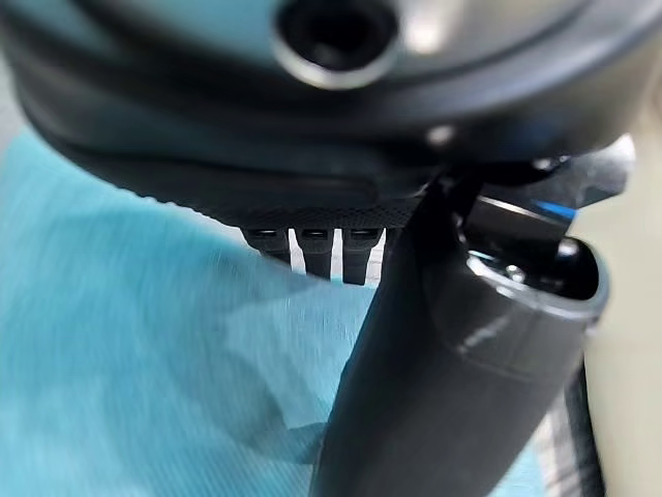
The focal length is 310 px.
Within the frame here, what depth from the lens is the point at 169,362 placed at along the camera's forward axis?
13.7 cm

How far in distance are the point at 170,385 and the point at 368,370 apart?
104mm

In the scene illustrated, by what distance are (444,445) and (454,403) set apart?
1.2 cm

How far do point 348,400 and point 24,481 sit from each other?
0.128m

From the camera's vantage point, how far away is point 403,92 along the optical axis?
4.6 cm

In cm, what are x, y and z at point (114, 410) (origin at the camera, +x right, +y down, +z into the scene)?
(-9.3, 6.0, 12.6)

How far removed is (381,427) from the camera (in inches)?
2.79

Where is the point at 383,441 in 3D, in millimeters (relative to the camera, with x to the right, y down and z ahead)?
(8, 41, 71)

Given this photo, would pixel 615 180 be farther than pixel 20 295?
No

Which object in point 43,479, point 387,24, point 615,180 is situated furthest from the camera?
point 43,479

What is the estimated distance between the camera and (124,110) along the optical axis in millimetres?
50

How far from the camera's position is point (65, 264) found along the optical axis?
0.468ft

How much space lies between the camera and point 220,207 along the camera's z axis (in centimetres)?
7.5

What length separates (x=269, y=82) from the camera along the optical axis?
0.149 feet

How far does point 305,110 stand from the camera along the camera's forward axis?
4.9 centimetres

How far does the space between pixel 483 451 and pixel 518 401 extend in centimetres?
1.5

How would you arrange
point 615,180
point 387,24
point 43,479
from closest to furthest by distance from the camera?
point 387,24, point 615,180, point 43,479

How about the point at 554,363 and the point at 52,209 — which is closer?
the point at 554,363

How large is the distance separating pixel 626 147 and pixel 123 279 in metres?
0.180

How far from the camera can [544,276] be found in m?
0.061

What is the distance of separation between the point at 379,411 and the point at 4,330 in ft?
0.515

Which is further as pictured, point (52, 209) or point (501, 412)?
point (52, 209)

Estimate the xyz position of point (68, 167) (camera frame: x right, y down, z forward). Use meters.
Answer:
(-0.141, -0.048, 0.159)
